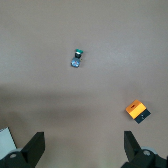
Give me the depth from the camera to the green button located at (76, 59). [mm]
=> 619 millimetres
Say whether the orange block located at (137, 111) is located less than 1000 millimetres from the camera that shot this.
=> Yes
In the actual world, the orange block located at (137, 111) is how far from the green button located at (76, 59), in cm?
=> 35.7 centimetres
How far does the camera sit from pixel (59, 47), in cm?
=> 64.6 centimetres
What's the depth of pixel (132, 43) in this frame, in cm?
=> 61.9 centimetres
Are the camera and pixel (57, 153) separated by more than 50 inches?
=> No
